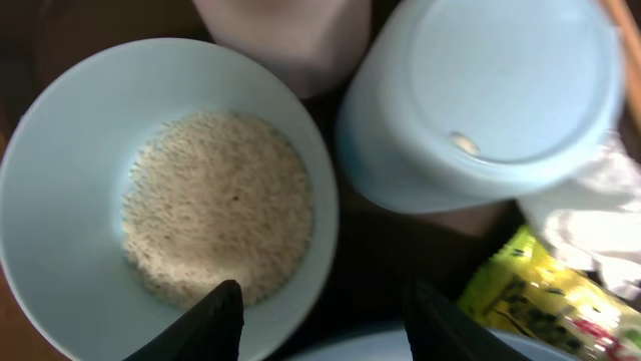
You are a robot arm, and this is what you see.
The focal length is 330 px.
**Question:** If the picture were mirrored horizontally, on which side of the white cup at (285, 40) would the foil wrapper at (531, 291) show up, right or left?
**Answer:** left

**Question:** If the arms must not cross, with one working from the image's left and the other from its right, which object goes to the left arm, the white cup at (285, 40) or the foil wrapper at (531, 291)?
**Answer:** the white cup

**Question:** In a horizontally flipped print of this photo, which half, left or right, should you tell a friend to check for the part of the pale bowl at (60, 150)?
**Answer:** right

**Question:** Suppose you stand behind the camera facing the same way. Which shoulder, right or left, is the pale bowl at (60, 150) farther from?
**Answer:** right

